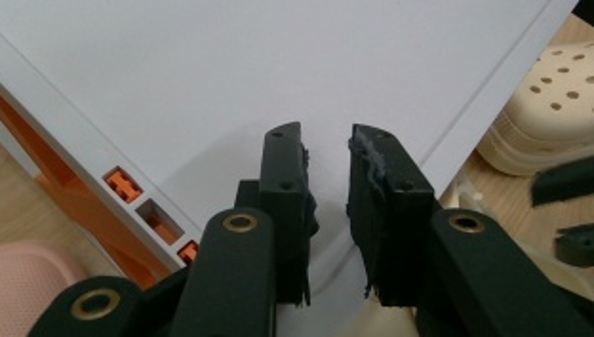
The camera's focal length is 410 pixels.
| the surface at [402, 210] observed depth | 3.0 in |
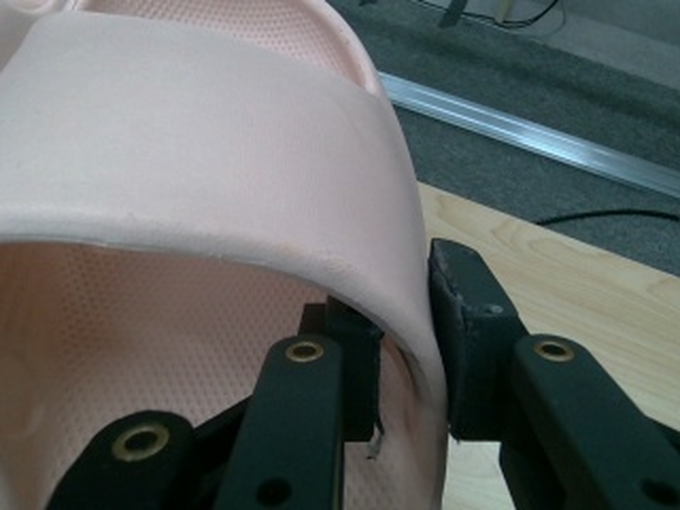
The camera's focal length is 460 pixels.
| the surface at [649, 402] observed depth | 11.9 in |
